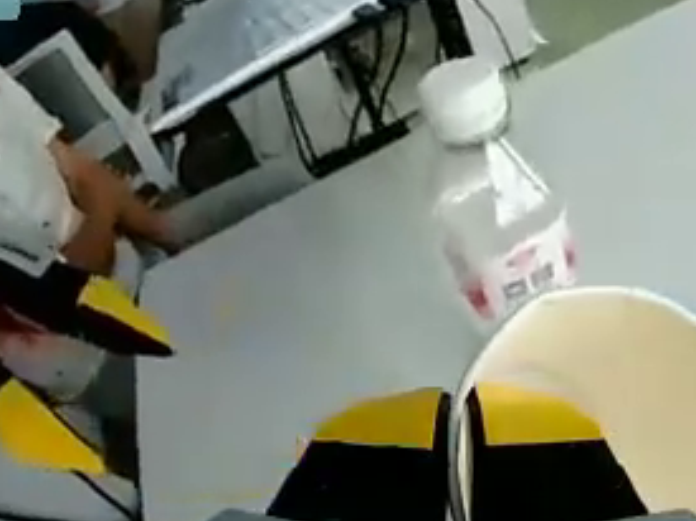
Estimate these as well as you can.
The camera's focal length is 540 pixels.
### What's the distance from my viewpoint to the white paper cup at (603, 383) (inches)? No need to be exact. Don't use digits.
five inches

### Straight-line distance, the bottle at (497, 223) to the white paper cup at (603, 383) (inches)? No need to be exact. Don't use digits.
four inches

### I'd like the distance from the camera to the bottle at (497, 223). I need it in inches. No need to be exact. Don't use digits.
eight inches

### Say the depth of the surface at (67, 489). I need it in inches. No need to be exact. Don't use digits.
twelve inches

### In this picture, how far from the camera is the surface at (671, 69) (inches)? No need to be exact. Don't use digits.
sixteen inches

